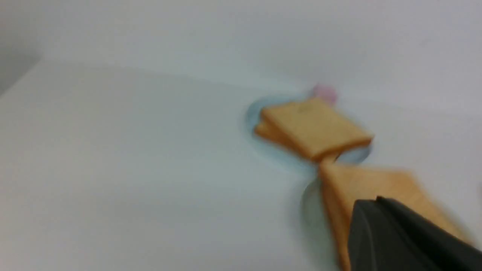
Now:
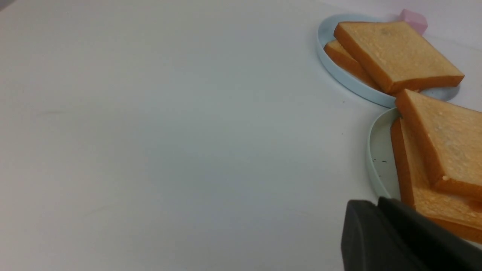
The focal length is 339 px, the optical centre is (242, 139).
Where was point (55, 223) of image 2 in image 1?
out of view
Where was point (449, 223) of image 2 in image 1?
out of view
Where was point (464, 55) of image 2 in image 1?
[375, 110]
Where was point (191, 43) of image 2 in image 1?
[135, 147]
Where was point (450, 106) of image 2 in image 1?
[362, 172]
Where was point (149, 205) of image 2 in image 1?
out of view
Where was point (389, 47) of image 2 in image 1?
[307, 122]
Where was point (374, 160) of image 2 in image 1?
[308, 229]
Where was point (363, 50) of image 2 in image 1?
[285, 129]
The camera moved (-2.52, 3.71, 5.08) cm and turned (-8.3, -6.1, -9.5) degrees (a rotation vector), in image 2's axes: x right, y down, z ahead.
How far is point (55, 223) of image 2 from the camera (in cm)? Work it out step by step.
Same point in image 1: out of view, so can't triangulate
Depth ≈ 21.1 cm
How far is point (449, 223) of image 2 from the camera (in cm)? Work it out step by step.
Same point in image 1: out of view, so can't triangulate
Depth ≈ 26.1 cm
